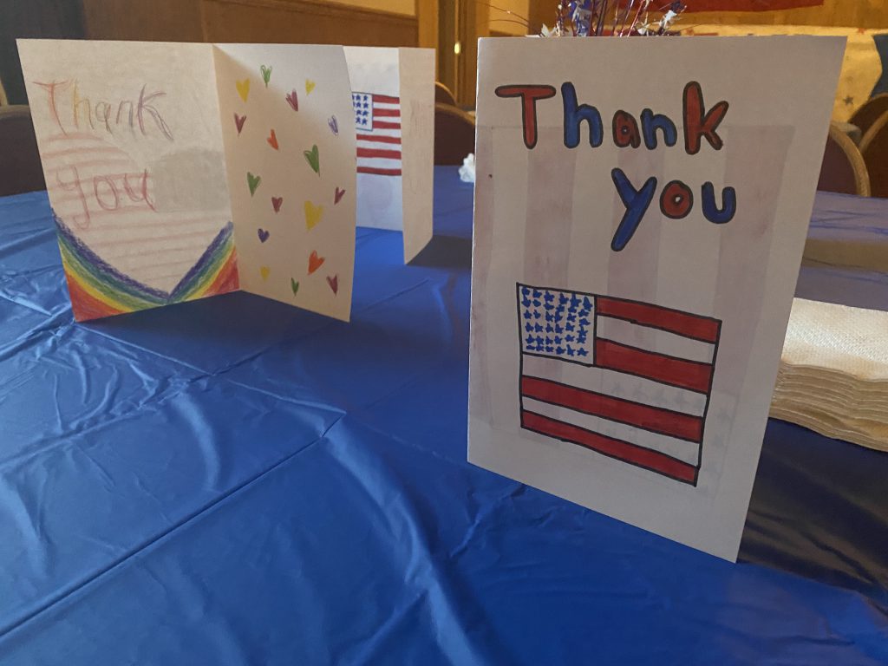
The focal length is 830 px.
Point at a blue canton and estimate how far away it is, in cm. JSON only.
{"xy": [557, 323], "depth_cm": 39.8}
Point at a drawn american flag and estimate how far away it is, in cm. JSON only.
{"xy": [617, 377], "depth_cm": 39.3}
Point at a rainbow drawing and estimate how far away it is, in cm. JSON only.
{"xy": [134, 295], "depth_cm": 63.6}
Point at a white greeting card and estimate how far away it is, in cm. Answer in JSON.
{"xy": [639, 264], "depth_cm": 37.0}
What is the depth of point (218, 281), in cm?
67.3
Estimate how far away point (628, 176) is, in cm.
36.1
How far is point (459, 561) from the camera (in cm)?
37.4
